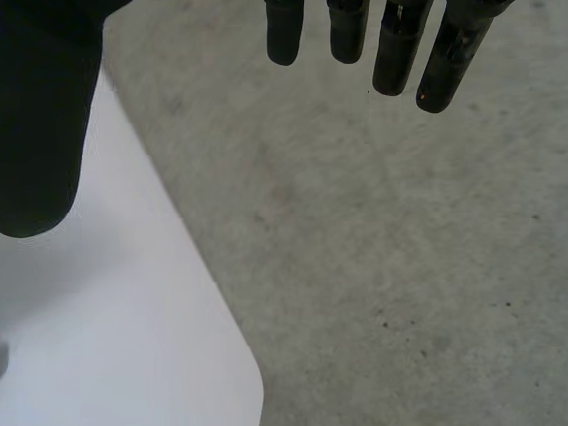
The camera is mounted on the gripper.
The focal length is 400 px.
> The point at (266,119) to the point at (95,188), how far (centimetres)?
24.6 cm.
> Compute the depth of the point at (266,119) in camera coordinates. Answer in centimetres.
55.5 cm.
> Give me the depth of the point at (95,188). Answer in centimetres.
43.5 cm.
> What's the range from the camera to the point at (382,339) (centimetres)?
61.1 cm.
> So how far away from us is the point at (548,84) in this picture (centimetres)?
52.6 cm.
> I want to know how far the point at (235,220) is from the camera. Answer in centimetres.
58.7 cm.
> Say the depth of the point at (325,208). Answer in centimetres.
57.7 cm.
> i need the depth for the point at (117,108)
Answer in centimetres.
54.0 cm.
